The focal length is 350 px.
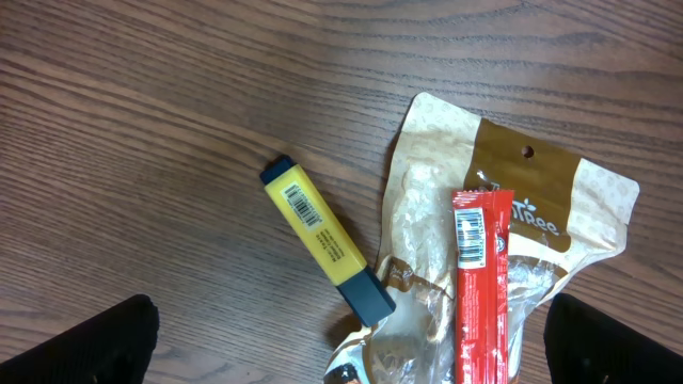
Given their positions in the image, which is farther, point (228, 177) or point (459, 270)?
point (228, 177)

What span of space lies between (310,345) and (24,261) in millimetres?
199

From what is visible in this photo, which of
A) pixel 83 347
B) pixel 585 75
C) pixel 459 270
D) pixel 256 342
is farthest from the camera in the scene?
pixel 256 342

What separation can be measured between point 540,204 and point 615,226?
0.05 meters

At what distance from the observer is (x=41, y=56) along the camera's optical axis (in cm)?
20.2

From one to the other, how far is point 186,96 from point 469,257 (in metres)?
0.19

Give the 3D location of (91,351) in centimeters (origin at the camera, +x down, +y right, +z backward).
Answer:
(3.1, -4.9, -6.7)

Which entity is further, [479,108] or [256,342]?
[256,342]

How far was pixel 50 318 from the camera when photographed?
236mm

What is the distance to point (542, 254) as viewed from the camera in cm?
19.8

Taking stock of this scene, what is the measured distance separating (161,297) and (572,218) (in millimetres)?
269

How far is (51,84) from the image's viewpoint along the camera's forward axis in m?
0.21

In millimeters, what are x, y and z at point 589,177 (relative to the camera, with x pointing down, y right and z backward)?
(-10, 157, -218)

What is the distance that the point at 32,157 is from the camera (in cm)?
21.4

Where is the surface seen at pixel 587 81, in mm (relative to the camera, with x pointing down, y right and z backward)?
(-69, 152, -212)

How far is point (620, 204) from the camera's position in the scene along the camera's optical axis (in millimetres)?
219

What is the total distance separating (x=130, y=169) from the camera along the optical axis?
21.7 centimetres

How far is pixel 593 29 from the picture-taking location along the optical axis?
207mm

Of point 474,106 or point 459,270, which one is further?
point 474,106

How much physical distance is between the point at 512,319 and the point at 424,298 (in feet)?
0.19

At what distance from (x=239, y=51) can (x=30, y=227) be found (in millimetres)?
178

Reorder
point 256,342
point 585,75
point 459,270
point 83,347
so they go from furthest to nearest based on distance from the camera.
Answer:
point 256,342, point 585,75, point 459,270, point 83,347

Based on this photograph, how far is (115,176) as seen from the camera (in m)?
0.22
